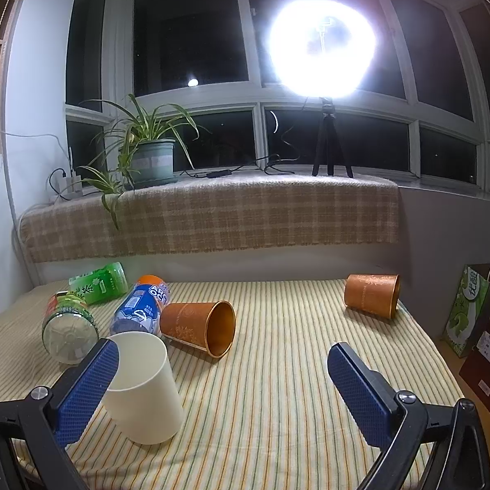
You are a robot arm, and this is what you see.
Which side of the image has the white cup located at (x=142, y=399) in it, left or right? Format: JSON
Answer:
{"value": "left"}
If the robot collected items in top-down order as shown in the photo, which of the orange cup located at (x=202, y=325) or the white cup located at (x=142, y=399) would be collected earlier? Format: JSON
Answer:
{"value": "the orange cup"}
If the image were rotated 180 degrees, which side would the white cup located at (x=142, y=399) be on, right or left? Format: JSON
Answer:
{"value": "right"}
